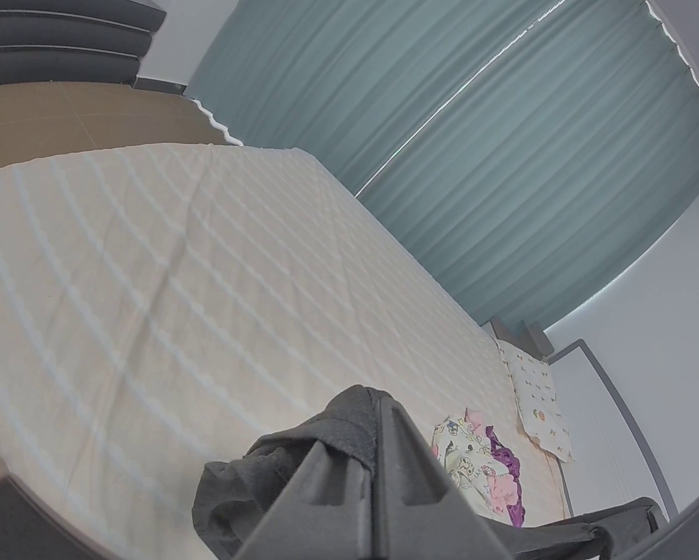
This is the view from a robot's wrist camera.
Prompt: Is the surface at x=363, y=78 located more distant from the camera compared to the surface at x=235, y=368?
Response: Yes.

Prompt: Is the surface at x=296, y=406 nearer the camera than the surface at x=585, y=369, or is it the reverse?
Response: surface at x=296, y=406

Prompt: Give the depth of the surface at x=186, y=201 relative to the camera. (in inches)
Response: 20.0

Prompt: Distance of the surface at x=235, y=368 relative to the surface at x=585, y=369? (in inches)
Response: 69.8

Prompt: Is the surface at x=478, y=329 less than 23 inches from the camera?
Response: No.

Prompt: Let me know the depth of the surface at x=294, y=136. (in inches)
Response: 63.6

